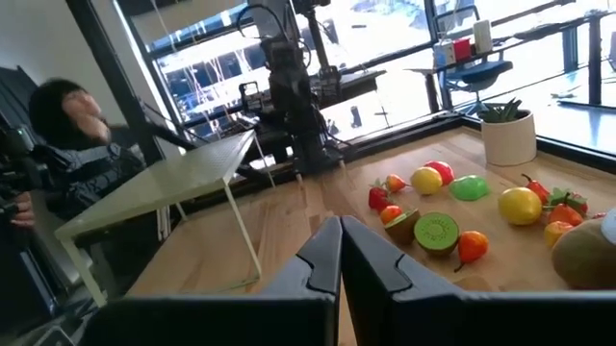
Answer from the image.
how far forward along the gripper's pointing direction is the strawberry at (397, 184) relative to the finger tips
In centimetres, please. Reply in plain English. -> Ignoring sideways offset, the strawberry at (397, 184) is ahead of the fingertips along the approach axis by 39.7cm.
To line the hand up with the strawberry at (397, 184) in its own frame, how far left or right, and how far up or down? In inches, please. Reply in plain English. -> In gripper coordinates, pointing the fingers straight at the strawberry at (397, 184) calls for a shift of 5.1in to the right and 5.9in down.
